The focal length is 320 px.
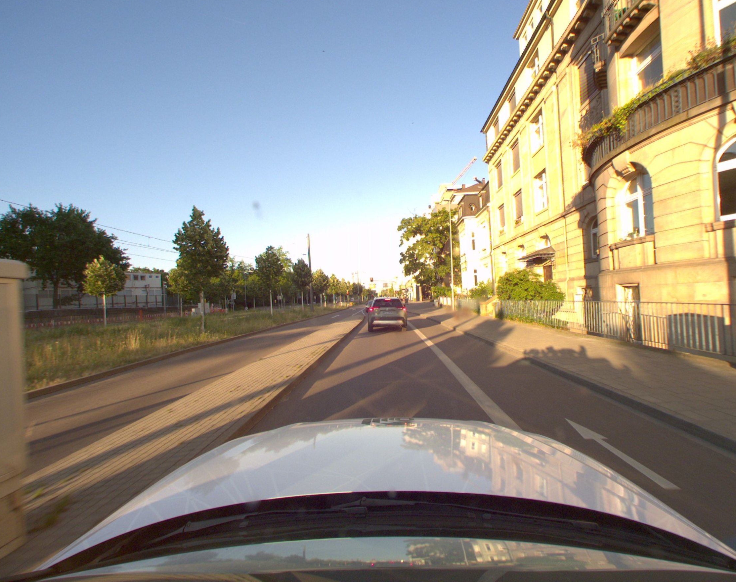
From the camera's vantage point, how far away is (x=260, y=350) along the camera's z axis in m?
11.2

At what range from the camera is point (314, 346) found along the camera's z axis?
10162 millimetres

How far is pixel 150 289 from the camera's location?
63.7 m

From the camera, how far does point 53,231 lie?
148ft

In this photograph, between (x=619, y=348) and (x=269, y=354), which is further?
(x=269, y=354)

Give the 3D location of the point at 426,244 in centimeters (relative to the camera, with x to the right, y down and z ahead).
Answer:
(753, -585, 4099)

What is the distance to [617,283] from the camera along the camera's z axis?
9575 mm

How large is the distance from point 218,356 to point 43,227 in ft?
165

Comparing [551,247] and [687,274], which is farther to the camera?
[551,247]

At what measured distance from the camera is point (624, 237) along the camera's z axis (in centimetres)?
978

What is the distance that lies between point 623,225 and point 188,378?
13.0 metres

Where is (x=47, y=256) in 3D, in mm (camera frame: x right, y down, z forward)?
(-40698, -4253, 43054)

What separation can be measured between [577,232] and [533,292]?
403cm

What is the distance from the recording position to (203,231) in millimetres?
16395

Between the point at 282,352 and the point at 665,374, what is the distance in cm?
881

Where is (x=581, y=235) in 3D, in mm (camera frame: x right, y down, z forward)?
(10608, -2697, 15453)

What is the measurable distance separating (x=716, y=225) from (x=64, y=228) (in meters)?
60.7

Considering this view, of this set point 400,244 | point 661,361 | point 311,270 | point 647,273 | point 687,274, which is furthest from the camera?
point 400,244

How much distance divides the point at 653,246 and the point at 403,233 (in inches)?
1447

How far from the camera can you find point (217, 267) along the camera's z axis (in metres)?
16.5

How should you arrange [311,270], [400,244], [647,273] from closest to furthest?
[647,273] < [311,270] < [400,244]

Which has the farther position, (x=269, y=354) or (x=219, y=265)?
(x=219, y=265)

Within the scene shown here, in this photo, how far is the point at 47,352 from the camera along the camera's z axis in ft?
35.1
